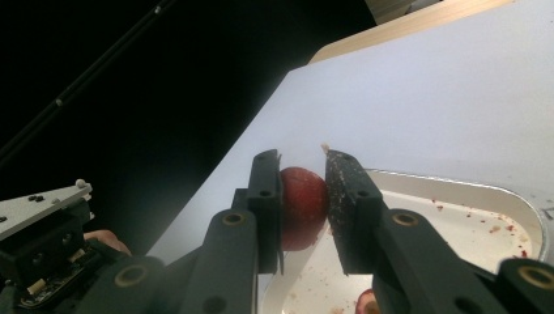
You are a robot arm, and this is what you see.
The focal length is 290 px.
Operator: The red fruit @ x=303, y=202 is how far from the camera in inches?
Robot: 3.6 inches
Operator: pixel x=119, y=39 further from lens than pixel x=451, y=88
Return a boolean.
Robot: True
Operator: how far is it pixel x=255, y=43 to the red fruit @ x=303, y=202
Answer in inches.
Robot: 48.9 inches
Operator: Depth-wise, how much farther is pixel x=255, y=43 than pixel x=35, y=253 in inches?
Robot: 41.1 inches
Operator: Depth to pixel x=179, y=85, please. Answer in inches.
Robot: 44.0 inches
